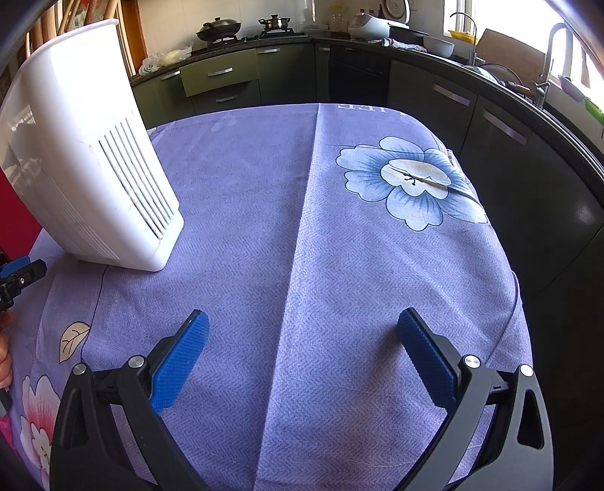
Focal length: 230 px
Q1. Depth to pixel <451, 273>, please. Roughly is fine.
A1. Relative to the camera, pixel <451, 273> sits at a depth of 0.12 m.

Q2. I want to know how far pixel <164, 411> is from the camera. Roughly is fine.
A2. Looking through the camera, pixel <164, 411> is about 0.09 m away.

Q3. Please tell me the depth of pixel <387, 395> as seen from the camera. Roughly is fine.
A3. The depth at pixel <387, 395> is 0.09 m.

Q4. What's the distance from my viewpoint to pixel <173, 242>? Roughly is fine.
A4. The camera sees pixel <173, 242> at a depth of 0.15 m.

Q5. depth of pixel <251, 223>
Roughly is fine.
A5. The distance from the camera to pixel <251, 223> is 0.16 m.

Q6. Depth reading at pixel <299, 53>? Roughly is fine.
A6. The z-distance from the camera to pixel <299, 53> is 1.11 m.

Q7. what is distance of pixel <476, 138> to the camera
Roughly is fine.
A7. Pixel <476, 138> is at a depth of 0.40 m.

